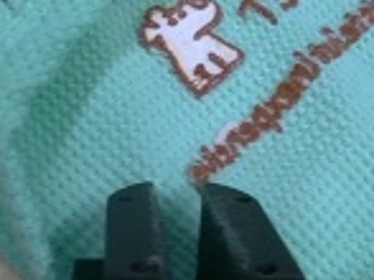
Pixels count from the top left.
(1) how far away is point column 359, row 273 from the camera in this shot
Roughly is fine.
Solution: about 4 inches
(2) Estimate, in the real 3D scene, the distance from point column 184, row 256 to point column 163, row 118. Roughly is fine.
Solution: about 1 inch
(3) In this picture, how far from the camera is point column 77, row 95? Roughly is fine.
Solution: about 4 inches
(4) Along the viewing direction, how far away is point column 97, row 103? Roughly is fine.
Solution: about 4 inches
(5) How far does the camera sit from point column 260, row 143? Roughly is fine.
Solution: about 4 inches
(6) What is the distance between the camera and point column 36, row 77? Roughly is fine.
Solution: about 4 inches
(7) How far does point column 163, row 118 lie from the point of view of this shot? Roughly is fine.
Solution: about 4 inches
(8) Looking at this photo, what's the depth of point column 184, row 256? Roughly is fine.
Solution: about 4 inches
